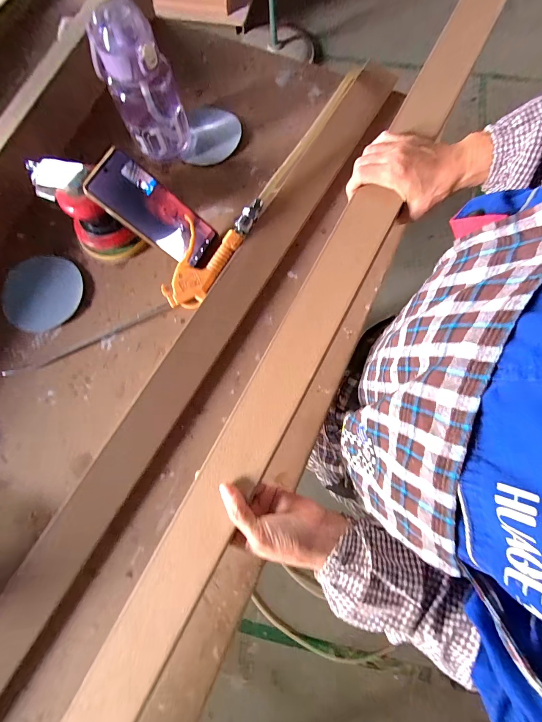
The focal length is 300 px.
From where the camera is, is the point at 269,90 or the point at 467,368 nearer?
the point at 467,368

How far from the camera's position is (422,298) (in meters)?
0.252

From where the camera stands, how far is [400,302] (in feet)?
3.605

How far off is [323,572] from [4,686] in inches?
14.81

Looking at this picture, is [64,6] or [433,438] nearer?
[433,438]

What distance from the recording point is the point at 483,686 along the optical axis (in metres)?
0.235

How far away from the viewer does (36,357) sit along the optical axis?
414 millimetres

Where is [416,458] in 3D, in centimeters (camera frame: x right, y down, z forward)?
(9.9, 6.6, 20.7)

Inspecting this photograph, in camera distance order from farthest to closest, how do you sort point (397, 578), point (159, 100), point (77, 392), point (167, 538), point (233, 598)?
point (159, 100), point (77, 392), point (233, 598), point (167, 538), point (397, 578)

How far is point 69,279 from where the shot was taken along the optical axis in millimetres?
440

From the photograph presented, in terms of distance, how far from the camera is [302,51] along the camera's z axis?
72.26 inches

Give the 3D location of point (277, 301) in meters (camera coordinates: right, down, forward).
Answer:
(0.009, -0.087, 0.434)

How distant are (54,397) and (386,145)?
53.0cm

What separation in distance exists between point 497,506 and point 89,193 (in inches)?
19.54

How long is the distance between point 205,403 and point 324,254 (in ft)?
0.794

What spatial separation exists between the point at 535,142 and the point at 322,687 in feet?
5.593

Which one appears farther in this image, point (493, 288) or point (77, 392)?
point (77, 392)

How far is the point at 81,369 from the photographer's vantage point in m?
0.412

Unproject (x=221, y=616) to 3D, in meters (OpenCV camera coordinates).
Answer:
(-0.057, 0.291, 0.341)

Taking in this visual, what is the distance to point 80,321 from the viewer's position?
0.429m

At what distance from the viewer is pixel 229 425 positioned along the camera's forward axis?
32.0 cm

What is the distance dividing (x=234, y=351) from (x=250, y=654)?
51.36 inches

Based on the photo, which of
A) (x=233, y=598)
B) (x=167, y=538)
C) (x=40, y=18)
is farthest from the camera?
(x=40, y=18)
